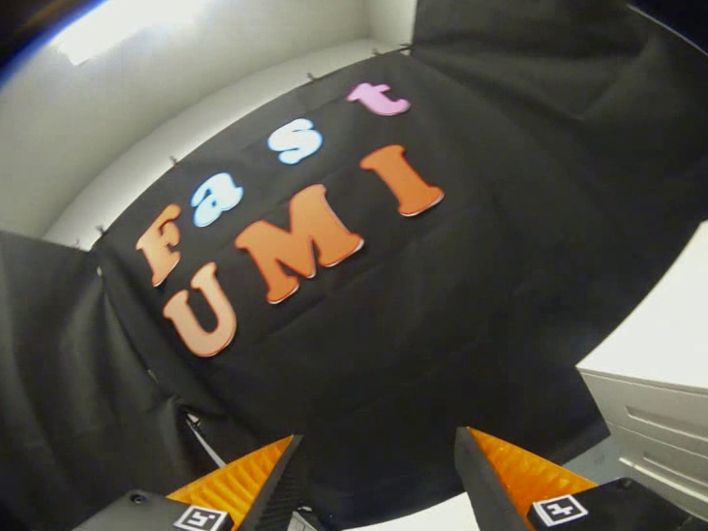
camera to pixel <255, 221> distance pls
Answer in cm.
approx. 119.5 cm
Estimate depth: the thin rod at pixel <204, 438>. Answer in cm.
approx. 114.0 cm
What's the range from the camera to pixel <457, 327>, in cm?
approx. 99.7 cm
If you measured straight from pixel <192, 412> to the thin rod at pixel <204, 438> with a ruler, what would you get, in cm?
approx. 15.7 cm
